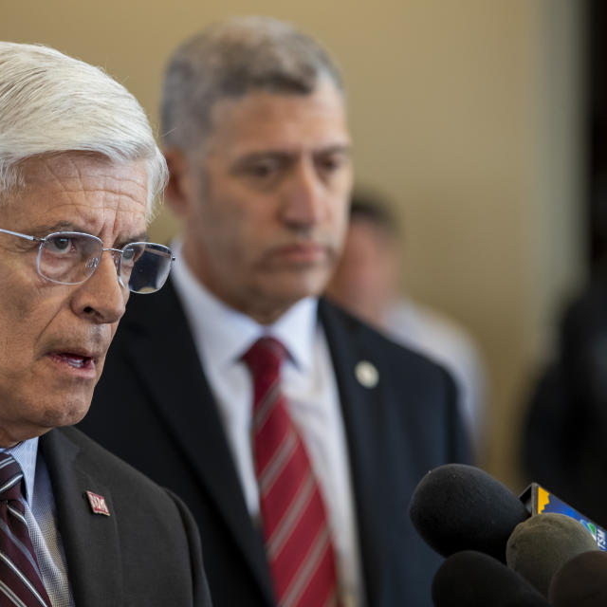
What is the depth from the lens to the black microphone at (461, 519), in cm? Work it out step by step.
Edges: (409, 513), (527, 513)
True size parallel to the image plane ≈ 7.3 cm
Size in pixels = 527 - 409 = 118 px
Focal length ≈ 4860 px
Distance = focal length × true size / size in pixels = 4860 × 7.3 / 118 = 300.7 cm
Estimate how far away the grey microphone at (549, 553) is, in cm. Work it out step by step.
Edges: (519, 575), (578, 521)
True size parallel to the image plane ≈ 4.8 cm
Size in pixels = √((578 - 519)² + (575 - 521)²) = 80 px
Distance = focal length × true size / size in pixels = 4860 × 4.8 / 80 = 291.6 cm
